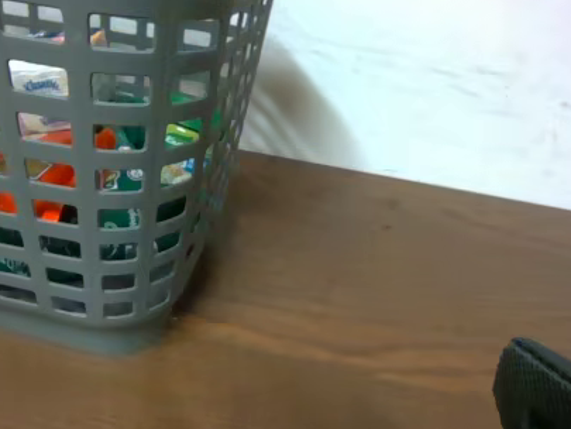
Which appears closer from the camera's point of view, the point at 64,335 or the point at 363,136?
the point at 64,335

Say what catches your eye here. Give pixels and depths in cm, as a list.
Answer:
- white wall [505,76]: 56.5 cm

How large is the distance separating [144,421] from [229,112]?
0.19m

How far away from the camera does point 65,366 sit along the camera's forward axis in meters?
0.29

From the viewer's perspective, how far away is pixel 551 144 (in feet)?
1.97

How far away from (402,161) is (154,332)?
1.403 ft

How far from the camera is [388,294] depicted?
0.41 meters

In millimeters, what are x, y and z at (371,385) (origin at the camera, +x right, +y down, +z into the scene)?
(58, 118, 321)

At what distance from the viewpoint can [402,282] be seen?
1.413 ft

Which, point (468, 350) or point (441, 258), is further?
point (441, 258)

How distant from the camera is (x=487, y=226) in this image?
1.832 feet

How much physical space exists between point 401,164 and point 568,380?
571 mm

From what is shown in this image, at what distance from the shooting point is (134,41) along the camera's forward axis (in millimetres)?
421

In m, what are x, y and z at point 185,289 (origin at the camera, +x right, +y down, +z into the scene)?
(-0.083, 0.062, 0.372)

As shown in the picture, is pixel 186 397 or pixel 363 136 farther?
pixel 363 136

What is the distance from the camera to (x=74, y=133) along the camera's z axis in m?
0.19

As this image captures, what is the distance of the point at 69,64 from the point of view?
0.17 meters

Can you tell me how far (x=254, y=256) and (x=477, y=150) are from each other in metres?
0.35
